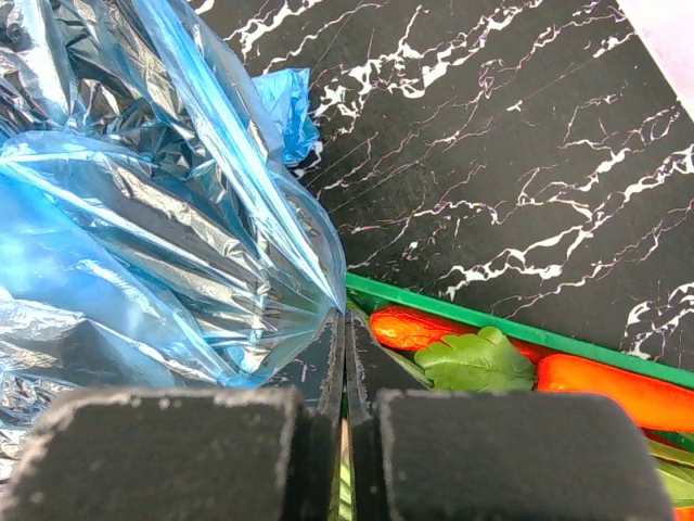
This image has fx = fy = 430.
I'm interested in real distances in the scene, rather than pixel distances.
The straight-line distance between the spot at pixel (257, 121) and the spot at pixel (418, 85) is 29.0 cm.
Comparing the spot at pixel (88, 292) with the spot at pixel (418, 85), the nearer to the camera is the spot at pixel (88, 292).
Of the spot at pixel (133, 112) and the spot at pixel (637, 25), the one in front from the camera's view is the spot at pixel (133, 112).
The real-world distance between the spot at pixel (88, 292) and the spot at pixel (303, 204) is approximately 10.1 cm.
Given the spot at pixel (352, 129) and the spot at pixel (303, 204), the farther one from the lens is the spot at pixel (352, 129).
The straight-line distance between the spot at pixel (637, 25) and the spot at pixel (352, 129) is 28.3 cm.
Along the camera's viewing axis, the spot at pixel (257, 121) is 16.5 cm out.
